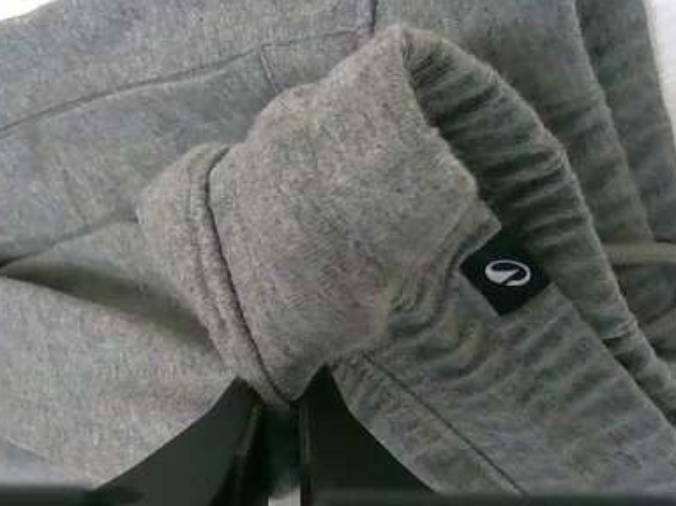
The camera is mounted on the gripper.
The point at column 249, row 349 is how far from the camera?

12.6 cm

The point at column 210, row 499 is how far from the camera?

7.2 cm

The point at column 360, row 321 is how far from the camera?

12.8 cm

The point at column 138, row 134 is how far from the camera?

20.4 cm

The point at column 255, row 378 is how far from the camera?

12.3 cm

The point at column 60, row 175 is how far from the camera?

21.7 cm

